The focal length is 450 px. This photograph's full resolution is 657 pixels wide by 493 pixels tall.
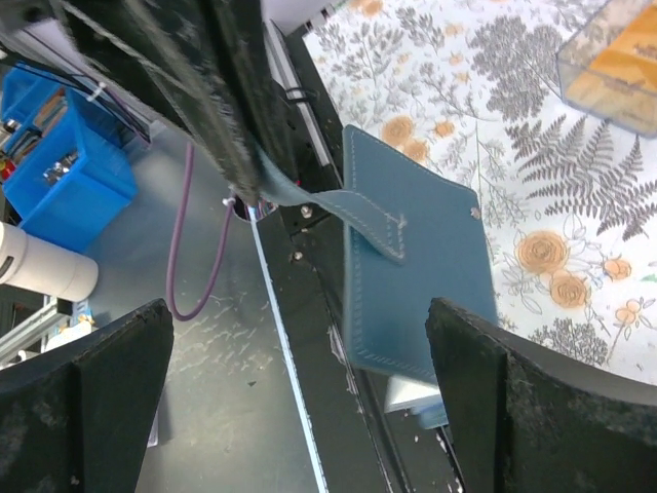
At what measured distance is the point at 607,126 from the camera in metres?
0.416

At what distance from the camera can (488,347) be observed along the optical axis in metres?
0.103

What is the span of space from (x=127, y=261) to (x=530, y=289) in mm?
577

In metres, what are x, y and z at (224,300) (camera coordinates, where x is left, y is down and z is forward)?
(0.134, 0.069, 0.559)

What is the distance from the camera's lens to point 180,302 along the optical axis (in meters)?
0.596

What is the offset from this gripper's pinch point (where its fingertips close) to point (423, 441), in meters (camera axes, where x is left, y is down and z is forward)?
(-0.092, 0.151, 0.243)

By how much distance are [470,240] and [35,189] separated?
80.8 centimetres

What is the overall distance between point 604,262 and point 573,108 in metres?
0.157

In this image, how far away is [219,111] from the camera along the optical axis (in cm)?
12.0

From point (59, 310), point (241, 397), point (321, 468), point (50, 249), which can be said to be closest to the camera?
point (321, 468)

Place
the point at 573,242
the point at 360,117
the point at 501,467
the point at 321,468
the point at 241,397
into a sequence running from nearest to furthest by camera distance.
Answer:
the point at 501,467 → the point at 573,242 → the point at 321,468 → the point at 241,397 → the point at 360,117

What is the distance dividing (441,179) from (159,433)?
1.608 feet

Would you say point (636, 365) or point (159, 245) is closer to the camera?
point (636, 365)

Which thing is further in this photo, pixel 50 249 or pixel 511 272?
pixel 50 249

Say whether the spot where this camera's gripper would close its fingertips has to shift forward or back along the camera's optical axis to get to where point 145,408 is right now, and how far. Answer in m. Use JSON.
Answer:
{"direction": "back", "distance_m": 0.029}

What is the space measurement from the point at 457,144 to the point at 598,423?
44.8cm

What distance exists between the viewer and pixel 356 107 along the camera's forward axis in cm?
57.1

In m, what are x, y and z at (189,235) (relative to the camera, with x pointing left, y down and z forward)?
(0.204, -0.016, 0.637)

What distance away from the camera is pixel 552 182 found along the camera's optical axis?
42.1cm

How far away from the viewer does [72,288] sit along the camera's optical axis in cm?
68.4

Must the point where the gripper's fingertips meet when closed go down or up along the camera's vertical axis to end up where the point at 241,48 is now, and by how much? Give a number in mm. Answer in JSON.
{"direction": "up", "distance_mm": 72}

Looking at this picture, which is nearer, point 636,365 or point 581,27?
point 636,365

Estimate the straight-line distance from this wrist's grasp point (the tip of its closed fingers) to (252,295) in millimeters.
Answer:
402

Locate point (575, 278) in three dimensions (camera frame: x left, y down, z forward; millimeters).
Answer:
(-206, 27, 383)

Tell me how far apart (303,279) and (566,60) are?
340mm

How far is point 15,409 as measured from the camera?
0.066 meters

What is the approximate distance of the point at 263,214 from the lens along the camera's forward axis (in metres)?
0.578
